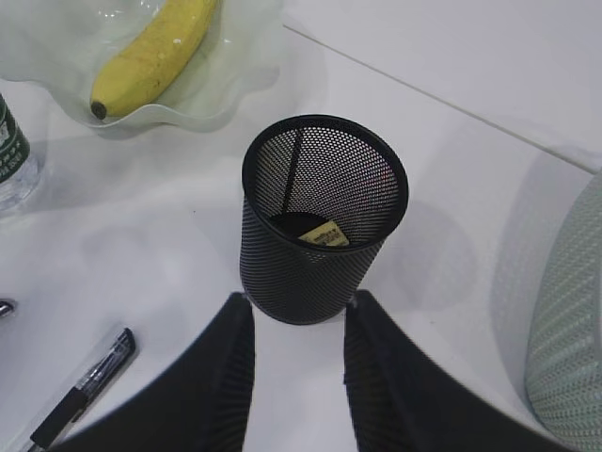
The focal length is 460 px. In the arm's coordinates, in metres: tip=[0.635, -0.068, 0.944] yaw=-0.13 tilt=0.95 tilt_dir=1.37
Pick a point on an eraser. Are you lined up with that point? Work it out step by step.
Eraser: at (326, 234)
Where the gripper would land if it went straight down: (265, 396)
Gap right in the image ≈ 0.039 m
Gap up in the image ≈ 0.099 m
Image right, in the arm's axes = (cos(yaw), sin(yaw)) = (cos(-0.13), sin(-0.13)) = (0.992, -0.130)
Image up, in the arm's axes = (-sin(yaw), cos(yaw)) = (0.130, 0.992)
Move = gap right × image right + gap up × image up = 0.039 × (0.992, -0.130) + 0.099 × (0.130, 0.992) = (0.052, 0.093) m
Target = tip + move = (0.635, -0.068) + (0.052, 0.093) = (0.687, 0.025) m
Length of the move = √(0.052² + 0.093²) = 0.107 m
Lined up (within 0.02 m)? 0.107 ≥ 0.02, so no
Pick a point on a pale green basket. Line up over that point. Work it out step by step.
Pale green basket: at (574, 340)
Where the gripper would land if it went straight down: (265, 396)
Gap right in the image ≈ 0.150 m
Gap up in the image ≈ 0.018 m
Image right, in the arm's axes = (cos(yaw), sin(yaw)) = (cos(-0.13), sin(-0.13)) = (0.992, -0.130)
Image up, in the arm's axes = (-sin(yaw), cos(yaw)) = (0.130, 0.992)
Move = gap right × image right + gap up × image up = 0.150 × (0.992, -0.130) + 0.018 × (0.130, 0.992) = (0.151, -0.002) m
Target = tip + move = (0.635, -0.068) + (0.151, -0.002) = (0.786, -0.070) m
Length of the move = √(0.151² + (-0.002)²) = 0.151 m
Lined up before moving (within 0.02 m)? 0.151 ≥ 0.02, so no
